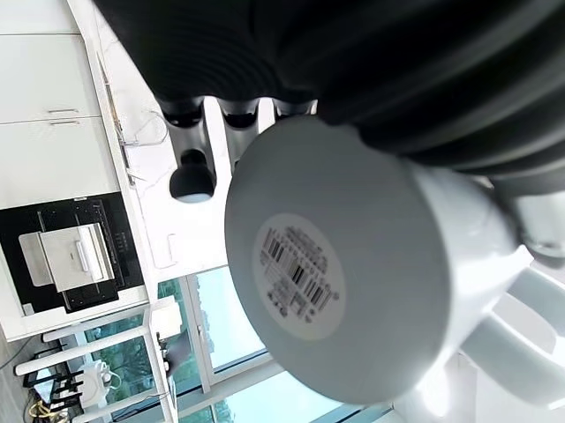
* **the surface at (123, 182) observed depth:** 1.4 m
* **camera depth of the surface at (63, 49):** 1.3 m
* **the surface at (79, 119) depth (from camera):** 1.3 m
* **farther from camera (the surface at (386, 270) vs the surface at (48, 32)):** the surface at (48, 32)
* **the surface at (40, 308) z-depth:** 1.3 m
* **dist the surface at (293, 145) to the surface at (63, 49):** 1.8 m
